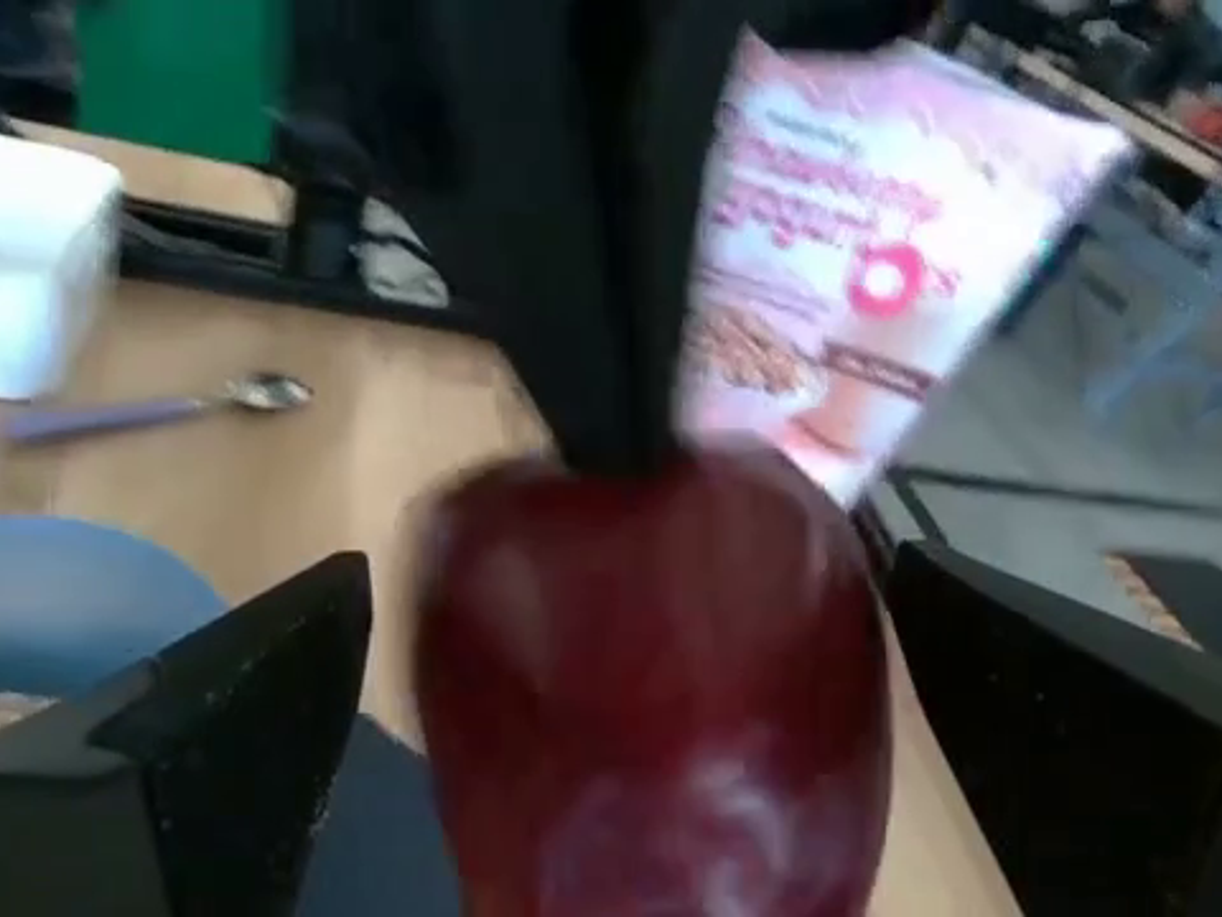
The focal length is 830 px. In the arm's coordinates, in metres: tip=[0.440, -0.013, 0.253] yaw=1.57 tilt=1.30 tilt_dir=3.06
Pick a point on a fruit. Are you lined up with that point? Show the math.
Fruit: pixel (655, 666)
Spot straight below the gripper: (616, 598)
Error right in the picture ≈ -0.001 m
Error up in the picture ≈ -0.019 m
Picture right, in the arm's axes = (cos(yaw), sin(yaw)) = (cos(1.57), sin(1.57)) = (0.001, 1.000)
Picture up, in the arm's axes = (-sin(yaw), cos(yaw)) = (-1.000, 0.001)
Move = error right × picture right + error up × picture up = -0.001 × (0.001, 1.000) + (-0.019) × (-1.000, 0.001) = (0.019, -0.001) m
Target = tip + move = (0.440, -0.013) + (0.019, -0.001) = (0.459, -0.014) m
Distance to move = √(0.019² + (-0.001)²) = 0.019 m
Lined up (within 0.02 m)? 0.019 < 0.02, so yes
